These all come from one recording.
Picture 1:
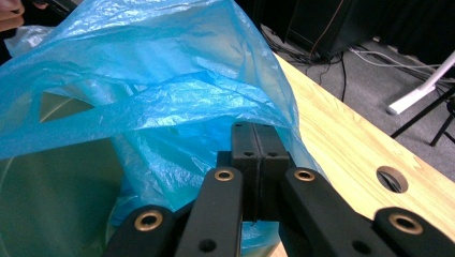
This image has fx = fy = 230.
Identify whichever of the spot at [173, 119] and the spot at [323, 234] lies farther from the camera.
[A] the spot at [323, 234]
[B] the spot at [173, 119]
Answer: B
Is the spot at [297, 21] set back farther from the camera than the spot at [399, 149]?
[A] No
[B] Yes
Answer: B
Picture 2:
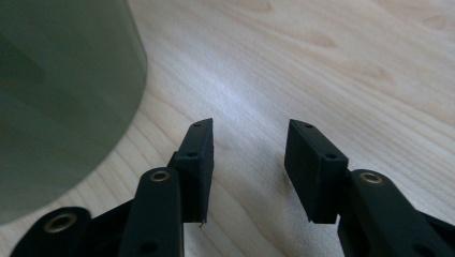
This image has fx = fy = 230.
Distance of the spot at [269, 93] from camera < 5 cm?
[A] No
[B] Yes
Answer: A
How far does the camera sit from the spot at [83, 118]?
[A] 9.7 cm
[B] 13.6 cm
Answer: A
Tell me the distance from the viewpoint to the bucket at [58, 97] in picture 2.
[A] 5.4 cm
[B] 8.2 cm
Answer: B
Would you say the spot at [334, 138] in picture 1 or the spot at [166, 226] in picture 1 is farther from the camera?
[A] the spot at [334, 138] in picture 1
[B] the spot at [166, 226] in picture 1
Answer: A
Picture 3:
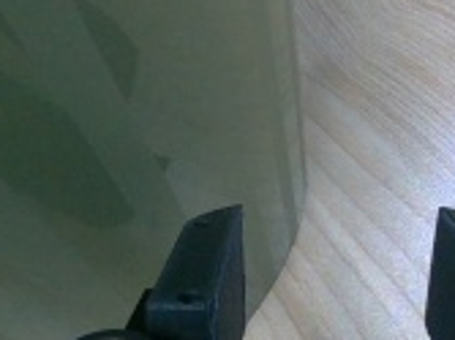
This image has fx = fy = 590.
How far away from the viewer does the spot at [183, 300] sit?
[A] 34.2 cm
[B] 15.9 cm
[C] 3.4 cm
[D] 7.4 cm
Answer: D
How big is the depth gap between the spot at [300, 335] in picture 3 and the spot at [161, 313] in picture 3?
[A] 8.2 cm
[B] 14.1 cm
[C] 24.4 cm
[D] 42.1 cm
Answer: A
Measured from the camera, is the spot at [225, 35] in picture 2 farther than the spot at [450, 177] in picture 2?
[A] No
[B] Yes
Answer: B
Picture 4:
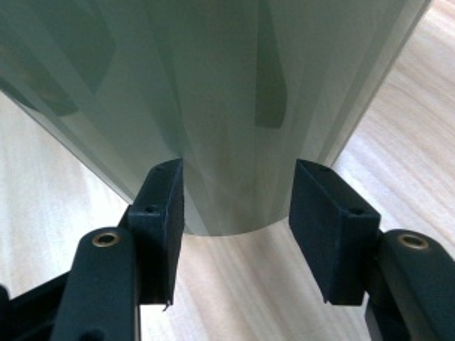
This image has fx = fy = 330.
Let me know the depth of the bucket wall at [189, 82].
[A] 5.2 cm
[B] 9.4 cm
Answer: B
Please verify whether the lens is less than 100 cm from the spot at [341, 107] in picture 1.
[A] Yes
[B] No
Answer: A
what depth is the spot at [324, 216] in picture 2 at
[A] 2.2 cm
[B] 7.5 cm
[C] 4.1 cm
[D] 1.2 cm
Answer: B
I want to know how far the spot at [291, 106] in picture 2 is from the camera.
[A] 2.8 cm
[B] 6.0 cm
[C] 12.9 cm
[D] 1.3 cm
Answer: C
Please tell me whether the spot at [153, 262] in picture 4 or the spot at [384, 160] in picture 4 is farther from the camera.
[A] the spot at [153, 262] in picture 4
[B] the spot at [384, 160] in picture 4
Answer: B
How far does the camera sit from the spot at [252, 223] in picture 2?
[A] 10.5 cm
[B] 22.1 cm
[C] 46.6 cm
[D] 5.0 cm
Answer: A
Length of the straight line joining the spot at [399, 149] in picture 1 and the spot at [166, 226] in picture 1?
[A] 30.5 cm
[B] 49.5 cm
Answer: B
